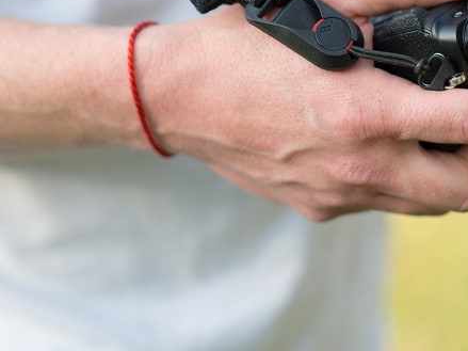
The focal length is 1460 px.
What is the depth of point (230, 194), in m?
0.70
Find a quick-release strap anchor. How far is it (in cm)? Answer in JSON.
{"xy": [303, 9], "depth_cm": 55.8}
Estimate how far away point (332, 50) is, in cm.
54.2
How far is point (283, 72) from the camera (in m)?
0.56
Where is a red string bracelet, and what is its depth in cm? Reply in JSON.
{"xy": [136, 92], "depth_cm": 57.7}
